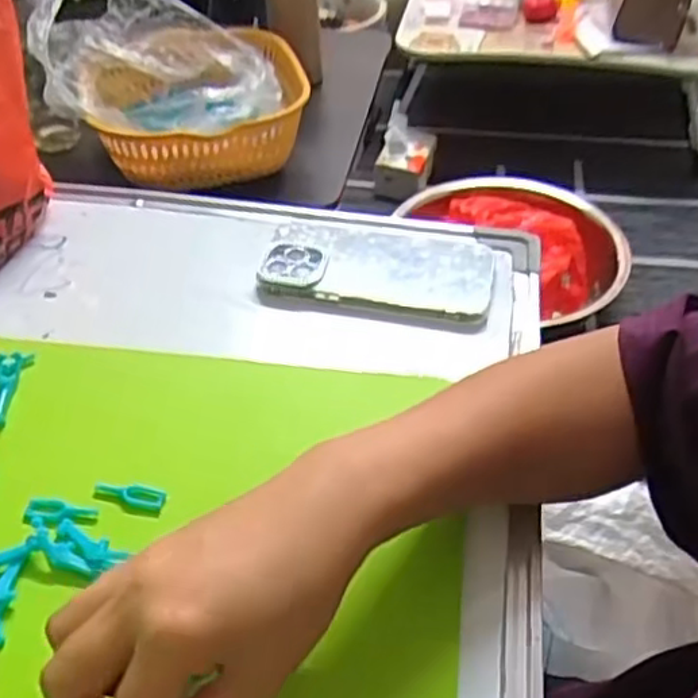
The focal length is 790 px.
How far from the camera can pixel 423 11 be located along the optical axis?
4.760 ft

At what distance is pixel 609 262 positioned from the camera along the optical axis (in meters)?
1.176

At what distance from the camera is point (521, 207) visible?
4.012 feet

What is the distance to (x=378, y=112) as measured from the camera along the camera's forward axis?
5.299 ft

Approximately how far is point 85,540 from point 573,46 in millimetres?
1259

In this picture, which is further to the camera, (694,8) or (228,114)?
(694,8)

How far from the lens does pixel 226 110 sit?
73.6cm

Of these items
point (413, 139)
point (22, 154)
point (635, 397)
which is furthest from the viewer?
point (413, 139)

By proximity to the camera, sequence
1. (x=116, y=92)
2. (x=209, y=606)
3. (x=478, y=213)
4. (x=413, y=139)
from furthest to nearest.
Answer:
(x=413, y=139)
(x=478, y=213)
(x=116, y=92)
(x=209, y=606)

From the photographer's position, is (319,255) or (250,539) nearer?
(250,539)

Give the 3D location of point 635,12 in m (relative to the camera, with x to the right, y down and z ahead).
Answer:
(0.535, -0.627, 1.471)

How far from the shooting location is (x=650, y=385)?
394 millimetres

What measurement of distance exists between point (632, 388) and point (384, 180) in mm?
1077

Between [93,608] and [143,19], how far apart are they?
27.45 inches

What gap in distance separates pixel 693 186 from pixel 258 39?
958mm

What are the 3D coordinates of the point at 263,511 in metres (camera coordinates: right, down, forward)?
(-0.034, 0.066, 0.318)

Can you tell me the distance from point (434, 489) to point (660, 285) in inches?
41.79

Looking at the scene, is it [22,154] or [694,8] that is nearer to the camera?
[22,154]

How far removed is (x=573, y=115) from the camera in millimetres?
1587

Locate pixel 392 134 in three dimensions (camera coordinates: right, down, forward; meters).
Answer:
(0.077, -0.379, 1.393)

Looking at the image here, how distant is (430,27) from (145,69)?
768 millimetres

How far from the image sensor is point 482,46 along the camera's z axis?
1.407 metres

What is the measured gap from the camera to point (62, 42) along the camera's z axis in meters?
0.778
